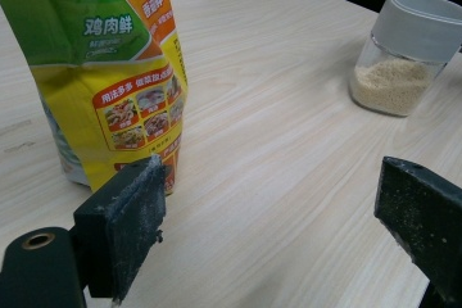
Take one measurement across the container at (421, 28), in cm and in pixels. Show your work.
Real size ≈ 7.7 cm
Opposite edges: (371, 30), (438, 74)
Size in the image = √((438 − 371)² + (74 − 30)²) = 80 px
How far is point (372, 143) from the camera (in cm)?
27.2
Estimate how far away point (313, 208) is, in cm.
20.8
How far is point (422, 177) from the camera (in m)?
0.08
